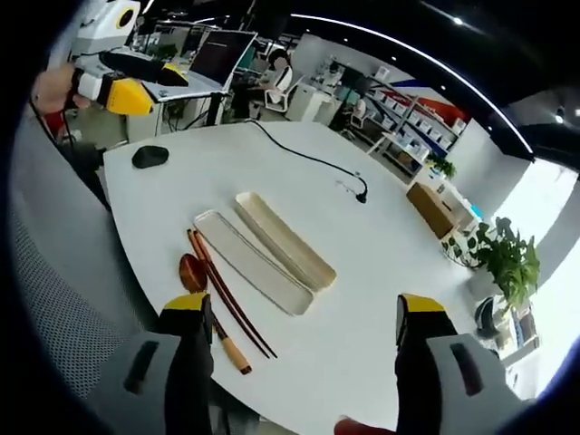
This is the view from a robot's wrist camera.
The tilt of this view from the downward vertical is 49°.
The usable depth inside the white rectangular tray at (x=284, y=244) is 15 millimetres.
